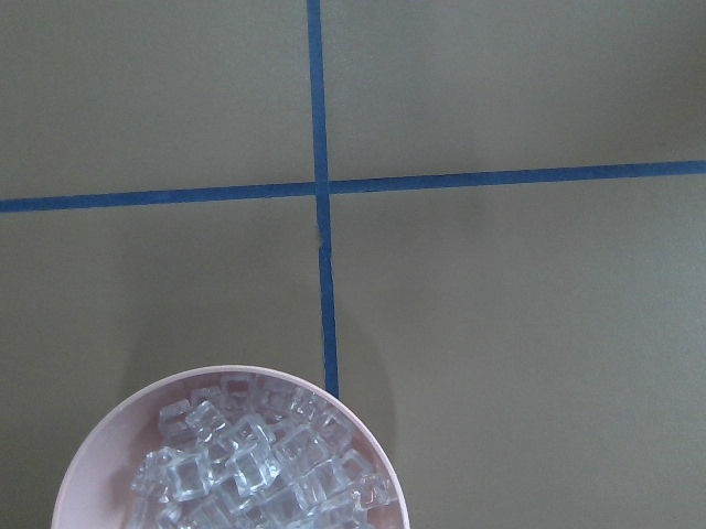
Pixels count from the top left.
How far off is pixel (425, 23) from whoever took this picture?
=> Roughly 15.6 inches.
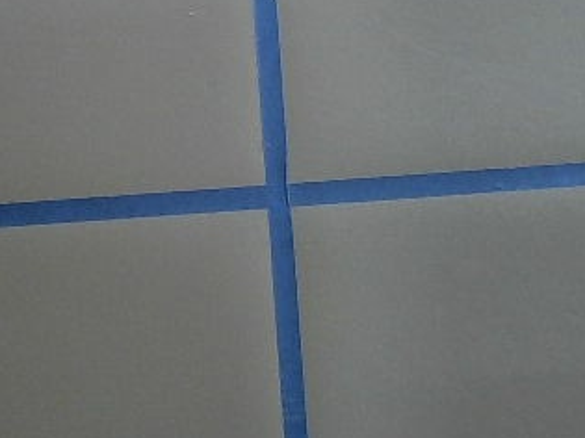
How far off is pixel (437, 47) from whoever took this picture?
=> Roughly 14.5 inches.
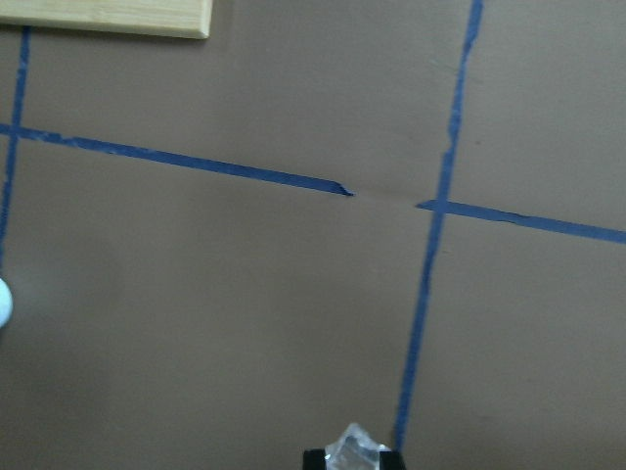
How far off is pixel (222, 120) from whoever took this picture?
=> Roughly 15.8 inches.
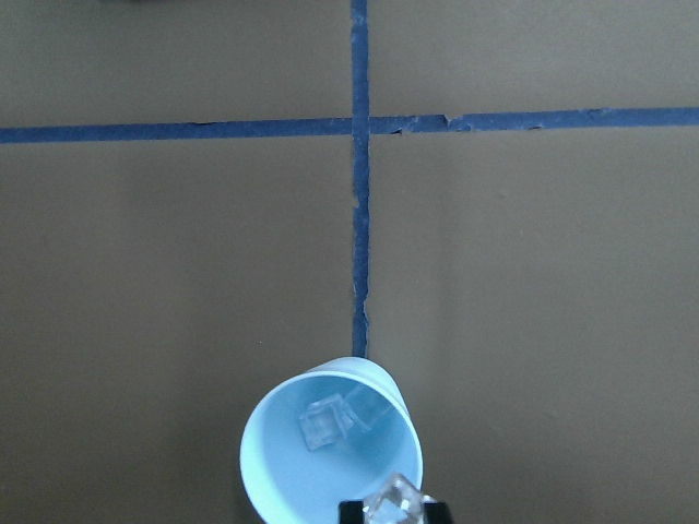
How far off is pixel (81, 213) from whoever took this picture?
=> Roughly 12.2 inches.
